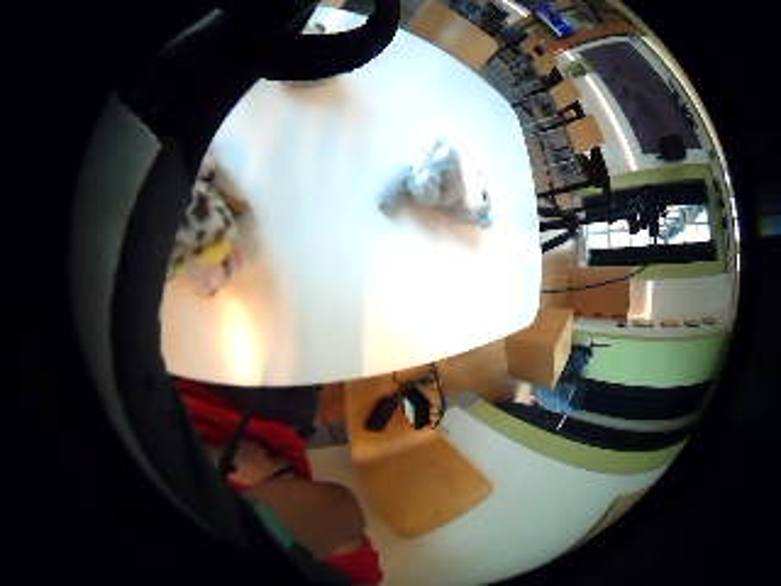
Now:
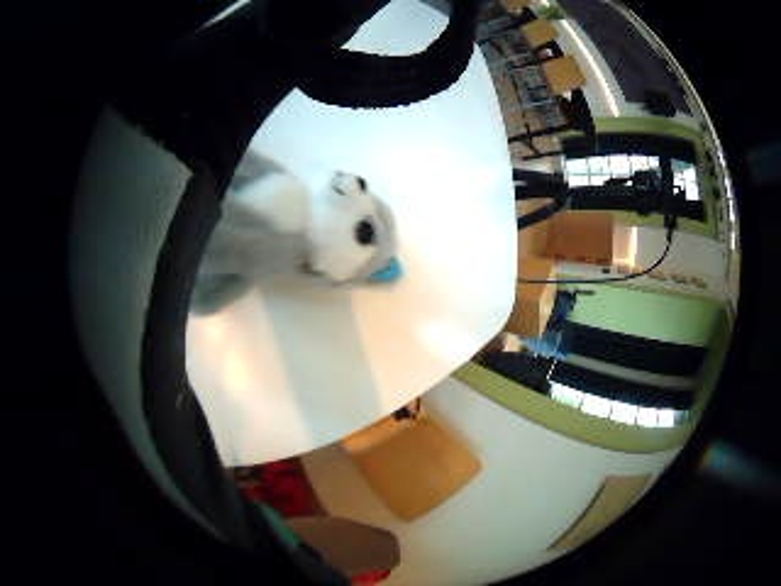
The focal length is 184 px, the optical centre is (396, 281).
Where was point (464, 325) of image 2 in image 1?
[504, 301]
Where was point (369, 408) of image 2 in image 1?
[442, 336]
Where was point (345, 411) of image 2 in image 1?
[428, 329]
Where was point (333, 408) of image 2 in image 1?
[422, 321]
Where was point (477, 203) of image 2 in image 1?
[511, 222]
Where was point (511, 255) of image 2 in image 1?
[534, 266]
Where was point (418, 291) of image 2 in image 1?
[480, 259]
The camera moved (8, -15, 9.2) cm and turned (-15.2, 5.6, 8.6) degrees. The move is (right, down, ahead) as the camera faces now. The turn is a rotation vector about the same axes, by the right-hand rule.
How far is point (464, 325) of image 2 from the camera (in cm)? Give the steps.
Same point in image 1: (504, 301)
Lens distortion: too large to triangulate
Depth ≈ 26.4 cm
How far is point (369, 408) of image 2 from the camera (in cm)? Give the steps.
Same point in image 1: (442, 336)
Lens distortion: too large to triangulate
Depth ≈ 18.8 cm
